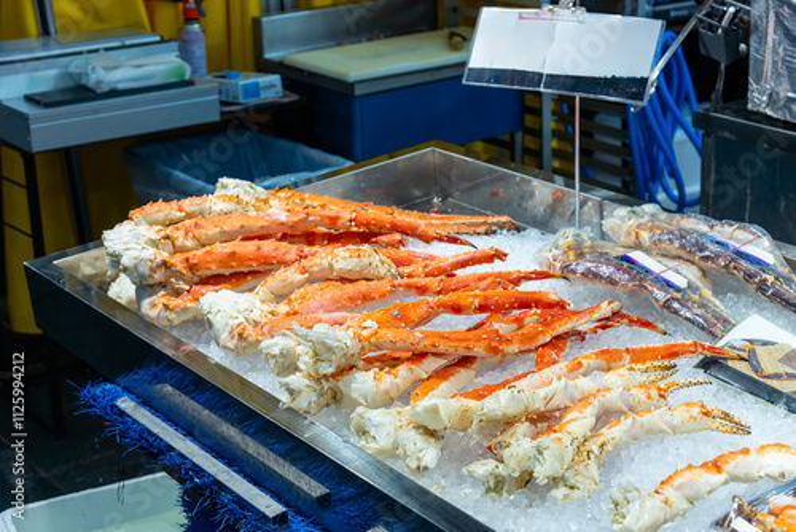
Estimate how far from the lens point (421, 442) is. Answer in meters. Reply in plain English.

In camera coordinates, point (421, 442) has a depth of 1.677 meters.

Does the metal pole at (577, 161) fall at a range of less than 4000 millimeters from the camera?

Yes

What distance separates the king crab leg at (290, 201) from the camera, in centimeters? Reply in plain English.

The king crab leg at (290, 201) has a depth from the camera of 219.8 centimeters.

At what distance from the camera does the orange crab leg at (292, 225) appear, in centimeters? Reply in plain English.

The orange crab leg at (292, 225) sits 212.5 centimeters from the camera.

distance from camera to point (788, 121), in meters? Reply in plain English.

The depth of point (788, 121) is 2.646 meters.

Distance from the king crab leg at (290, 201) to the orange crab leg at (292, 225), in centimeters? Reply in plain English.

The distance from the orange crab leg at (292, 225) to the king crab leg at (290, 201) is 8.2 centimeters.

